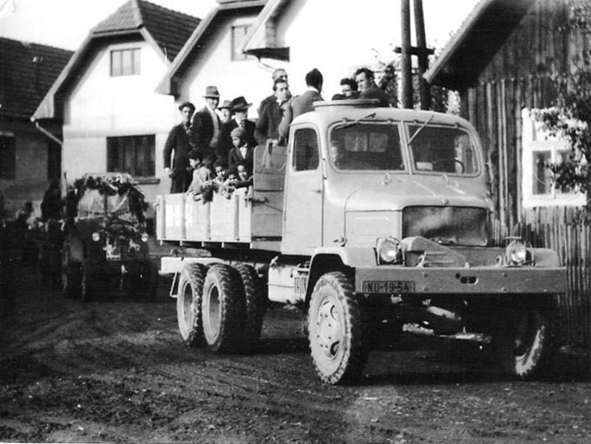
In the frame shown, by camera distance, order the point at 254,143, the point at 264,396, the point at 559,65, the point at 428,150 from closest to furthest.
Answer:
the point at 264,396
the point at 428,150
the point at 254,143
the point at 559,65

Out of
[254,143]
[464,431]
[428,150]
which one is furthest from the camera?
[254,143]

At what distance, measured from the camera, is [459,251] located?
25.6ft

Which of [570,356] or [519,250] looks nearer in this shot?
[519,250]

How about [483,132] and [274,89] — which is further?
[483,132]

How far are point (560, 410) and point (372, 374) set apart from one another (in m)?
1.77

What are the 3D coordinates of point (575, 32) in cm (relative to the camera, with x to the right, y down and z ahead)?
(302, -204, 1237)

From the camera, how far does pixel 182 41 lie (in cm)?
2559

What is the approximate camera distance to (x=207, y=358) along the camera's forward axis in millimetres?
9422

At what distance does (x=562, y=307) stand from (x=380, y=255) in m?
3.16

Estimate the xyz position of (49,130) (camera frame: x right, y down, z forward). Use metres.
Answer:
(-4.76, -1.77, 22.20)

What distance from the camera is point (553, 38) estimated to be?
13.0 metres

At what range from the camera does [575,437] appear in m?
6.12

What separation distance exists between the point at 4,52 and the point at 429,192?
3.85m

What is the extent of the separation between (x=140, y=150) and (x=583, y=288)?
17377 mm

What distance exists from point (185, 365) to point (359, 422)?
2761 millimetres

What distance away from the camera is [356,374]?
24.9 feet

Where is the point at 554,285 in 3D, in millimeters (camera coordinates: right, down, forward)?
(1739, 424, 7699)

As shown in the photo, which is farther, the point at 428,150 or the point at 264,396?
the point at 428,150

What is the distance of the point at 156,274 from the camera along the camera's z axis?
617 inches

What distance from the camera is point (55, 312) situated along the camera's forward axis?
1342cm

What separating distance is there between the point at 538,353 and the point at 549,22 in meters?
6.07

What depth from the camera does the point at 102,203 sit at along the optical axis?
1656 cm
